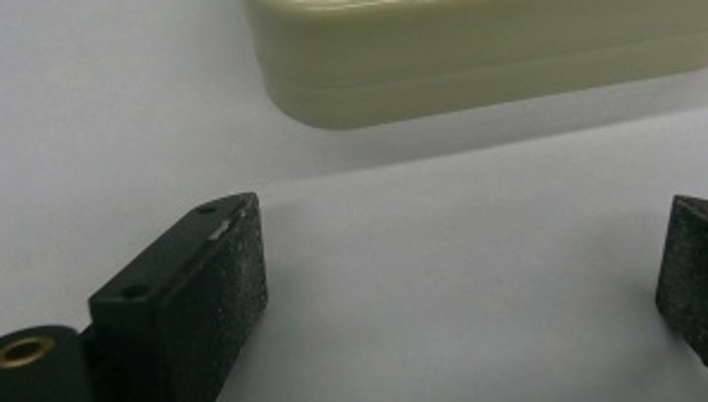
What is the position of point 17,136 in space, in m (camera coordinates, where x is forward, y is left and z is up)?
(0.129, 0.078, 0.015)

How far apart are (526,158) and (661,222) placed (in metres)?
0.032

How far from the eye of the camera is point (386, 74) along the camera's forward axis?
10.9 centimetres

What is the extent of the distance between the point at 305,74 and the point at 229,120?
1.04 inches

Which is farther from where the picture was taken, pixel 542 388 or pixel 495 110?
pixel 495 110

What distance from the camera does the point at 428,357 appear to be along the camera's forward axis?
95mm

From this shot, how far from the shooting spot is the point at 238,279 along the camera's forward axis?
82mm

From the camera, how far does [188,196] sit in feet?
0.383

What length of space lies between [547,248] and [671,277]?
2.5 centimetres

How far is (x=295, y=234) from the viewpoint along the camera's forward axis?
110 mm

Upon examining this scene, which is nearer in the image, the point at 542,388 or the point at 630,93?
the point at 542,388

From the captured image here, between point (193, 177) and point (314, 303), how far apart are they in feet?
0.135

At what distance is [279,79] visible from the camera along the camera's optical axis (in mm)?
115

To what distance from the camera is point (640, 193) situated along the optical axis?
106 mm

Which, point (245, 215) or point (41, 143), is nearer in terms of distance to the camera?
point (245, 215)

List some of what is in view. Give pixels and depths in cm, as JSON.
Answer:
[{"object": "pale green soap dish", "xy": [502, 15], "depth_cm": 10.0}]

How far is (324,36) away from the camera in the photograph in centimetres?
10.0

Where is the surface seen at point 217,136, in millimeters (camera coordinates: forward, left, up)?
(124, 31, 15)
